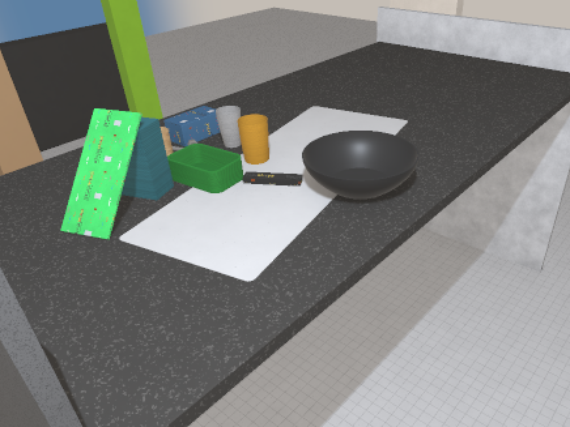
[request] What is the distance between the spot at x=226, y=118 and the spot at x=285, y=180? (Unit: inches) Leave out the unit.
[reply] 9.0
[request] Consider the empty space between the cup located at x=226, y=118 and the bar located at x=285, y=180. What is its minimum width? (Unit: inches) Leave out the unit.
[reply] 5.9
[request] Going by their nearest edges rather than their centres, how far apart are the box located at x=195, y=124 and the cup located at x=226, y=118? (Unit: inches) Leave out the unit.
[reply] 2.1
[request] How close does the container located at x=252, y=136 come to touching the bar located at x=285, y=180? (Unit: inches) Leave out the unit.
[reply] 2.2
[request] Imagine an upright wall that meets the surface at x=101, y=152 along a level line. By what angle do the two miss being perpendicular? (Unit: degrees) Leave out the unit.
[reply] 45
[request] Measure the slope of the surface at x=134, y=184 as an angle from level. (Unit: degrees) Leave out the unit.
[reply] 90
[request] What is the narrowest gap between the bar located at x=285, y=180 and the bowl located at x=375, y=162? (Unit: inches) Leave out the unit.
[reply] 1.1
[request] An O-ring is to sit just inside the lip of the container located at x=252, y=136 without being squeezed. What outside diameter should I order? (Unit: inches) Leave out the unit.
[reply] 2.3
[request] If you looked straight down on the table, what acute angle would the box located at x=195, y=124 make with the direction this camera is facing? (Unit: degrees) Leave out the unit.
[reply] 46
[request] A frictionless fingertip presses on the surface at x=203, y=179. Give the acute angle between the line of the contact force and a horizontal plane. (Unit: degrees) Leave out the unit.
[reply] 0
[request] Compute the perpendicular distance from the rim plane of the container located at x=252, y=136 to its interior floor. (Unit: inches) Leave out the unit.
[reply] 3.3
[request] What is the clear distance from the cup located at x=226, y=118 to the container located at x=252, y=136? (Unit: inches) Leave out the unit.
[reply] 1.8
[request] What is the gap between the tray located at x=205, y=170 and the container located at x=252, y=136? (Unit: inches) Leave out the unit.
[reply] 1.7
